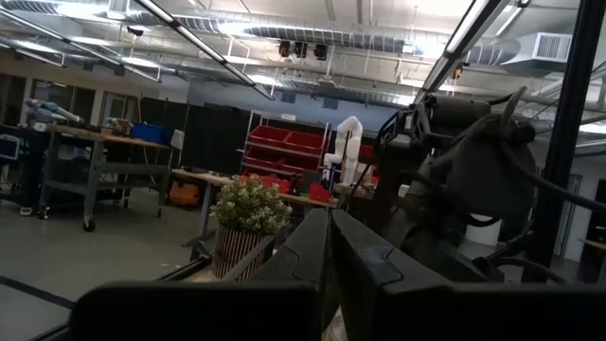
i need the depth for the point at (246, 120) approx. 166.2 in
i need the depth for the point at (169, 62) approx. 188.5 in
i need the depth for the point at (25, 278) approx. 81.4 in
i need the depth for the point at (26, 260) approx. 91.8 in
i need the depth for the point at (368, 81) approx. 172.4 in
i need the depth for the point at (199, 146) approx. 164.5 in
